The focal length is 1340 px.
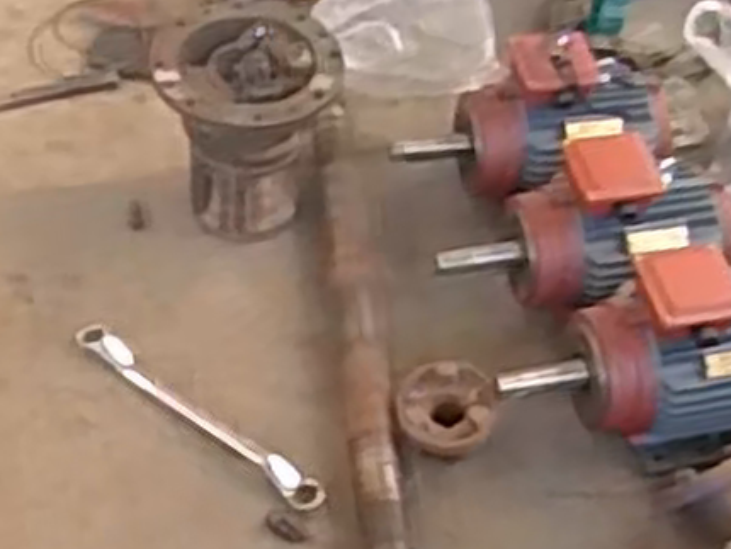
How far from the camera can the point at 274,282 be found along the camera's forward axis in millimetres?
1731

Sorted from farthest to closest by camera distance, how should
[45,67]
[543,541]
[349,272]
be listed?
[45,67] > [349,272] > [543,541]

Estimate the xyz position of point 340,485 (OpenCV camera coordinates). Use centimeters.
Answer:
(-2.8, 23.9, 154.0)

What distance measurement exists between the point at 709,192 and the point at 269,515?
27.26 inches

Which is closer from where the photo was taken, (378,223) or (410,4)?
(378,223)

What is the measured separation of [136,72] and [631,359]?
2.859 feet

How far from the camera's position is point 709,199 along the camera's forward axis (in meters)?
1.693

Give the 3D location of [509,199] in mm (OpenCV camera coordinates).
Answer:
(183, -95, 1698)

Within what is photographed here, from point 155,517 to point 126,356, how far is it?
225mm

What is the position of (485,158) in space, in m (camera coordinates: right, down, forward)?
(0.160, -0.154, 1.772)

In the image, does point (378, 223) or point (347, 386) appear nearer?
point (347, 386)

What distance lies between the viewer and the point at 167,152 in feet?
6.146

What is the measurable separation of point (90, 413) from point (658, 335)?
667 millimetres

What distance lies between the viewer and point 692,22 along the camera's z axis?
2.043 metres

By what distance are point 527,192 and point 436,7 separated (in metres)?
0.501

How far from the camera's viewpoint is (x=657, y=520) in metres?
1.530

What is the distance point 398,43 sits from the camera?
2.017 meters

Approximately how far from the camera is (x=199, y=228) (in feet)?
5.856

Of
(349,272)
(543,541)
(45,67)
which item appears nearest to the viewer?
(543,541)

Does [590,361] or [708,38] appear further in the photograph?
[708,38]

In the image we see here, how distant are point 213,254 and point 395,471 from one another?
1.358ft

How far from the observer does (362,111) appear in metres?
2.031

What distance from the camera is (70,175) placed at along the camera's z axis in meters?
1.845
